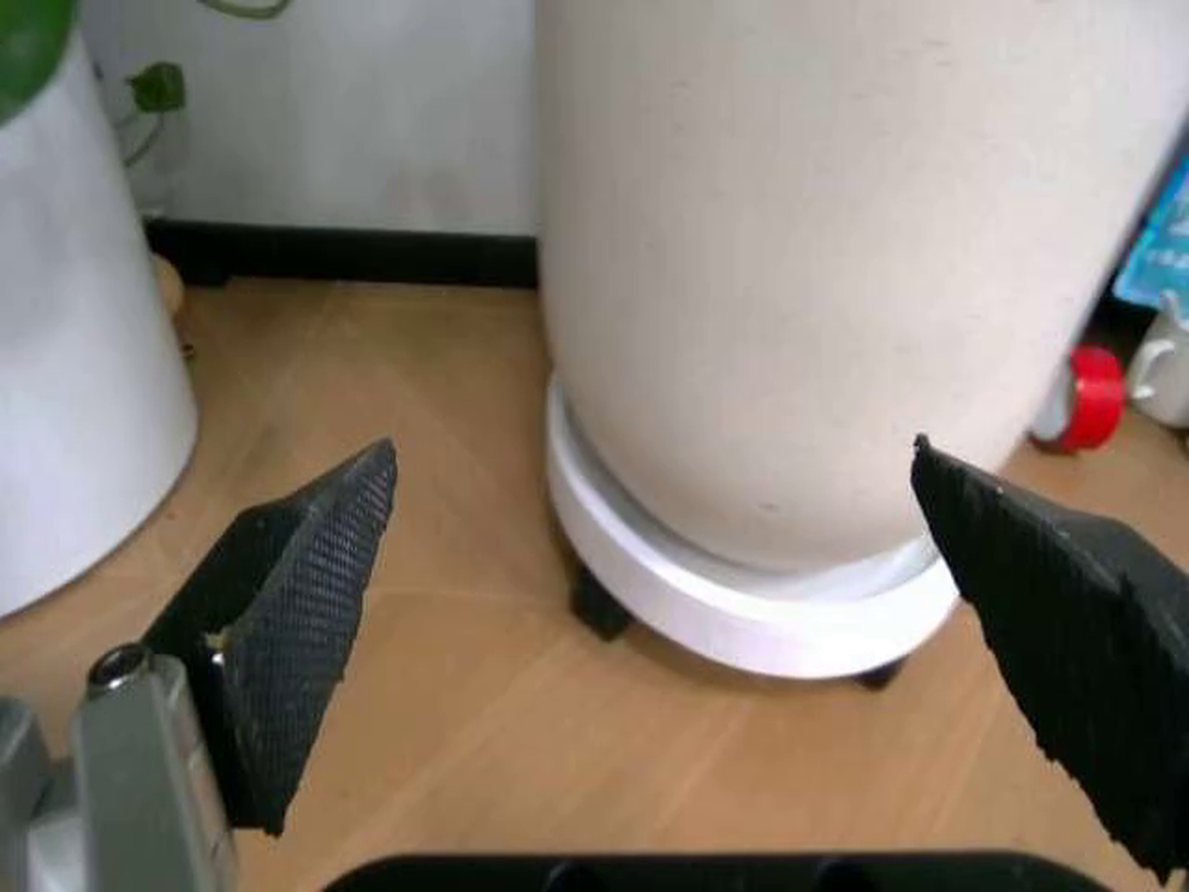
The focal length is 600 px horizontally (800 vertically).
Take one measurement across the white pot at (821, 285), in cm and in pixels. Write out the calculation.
Actual size ≈ 33.7 cm
Opposite edges: (545, 285), (1100, 285)
Size in the image = 1100 − 545 = 555 px
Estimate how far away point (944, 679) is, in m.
0.51
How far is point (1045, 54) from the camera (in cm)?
24.3
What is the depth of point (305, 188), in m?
0.85
